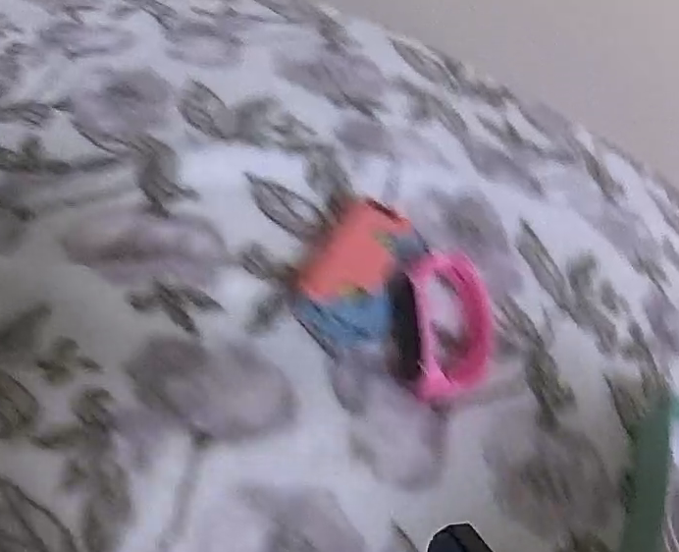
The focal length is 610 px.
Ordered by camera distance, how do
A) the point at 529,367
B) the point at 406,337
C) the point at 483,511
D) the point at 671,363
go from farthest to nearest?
the point at 671,363, the point at 529,367, the point at 406,337, the point at 483,511

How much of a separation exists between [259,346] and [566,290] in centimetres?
17.8

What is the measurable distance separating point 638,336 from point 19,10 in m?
0.460

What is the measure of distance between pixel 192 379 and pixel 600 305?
9.12 inches

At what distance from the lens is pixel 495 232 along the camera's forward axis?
0.330 m

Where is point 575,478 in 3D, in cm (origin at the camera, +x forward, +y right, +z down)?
(25.6, 11.5, 8.7)

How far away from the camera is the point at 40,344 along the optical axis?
0.725 feet

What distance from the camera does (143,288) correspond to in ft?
0.812

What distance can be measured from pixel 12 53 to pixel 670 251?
1.506ft

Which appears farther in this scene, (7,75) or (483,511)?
(7,75)

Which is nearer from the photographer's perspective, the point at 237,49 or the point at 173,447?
the point at 173,447

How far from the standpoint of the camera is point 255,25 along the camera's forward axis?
1.325 feet

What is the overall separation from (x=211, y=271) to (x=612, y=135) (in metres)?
0.351

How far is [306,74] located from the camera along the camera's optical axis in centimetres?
37.9

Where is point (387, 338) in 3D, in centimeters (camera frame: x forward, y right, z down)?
(26.7, 2.1, 2.7)

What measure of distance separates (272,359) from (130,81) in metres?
0.201

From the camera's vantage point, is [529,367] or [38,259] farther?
[529,367]

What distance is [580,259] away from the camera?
13.38 inches

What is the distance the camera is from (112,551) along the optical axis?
18.4 cm

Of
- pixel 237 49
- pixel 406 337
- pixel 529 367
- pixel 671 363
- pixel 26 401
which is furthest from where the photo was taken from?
pixel 237 49

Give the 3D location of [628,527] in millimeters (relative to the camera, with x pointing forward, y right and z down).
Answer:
(246, 145, 109)

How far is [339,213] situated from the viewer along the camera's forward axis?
0.309 metres

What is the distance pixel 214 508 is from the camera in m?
0.204
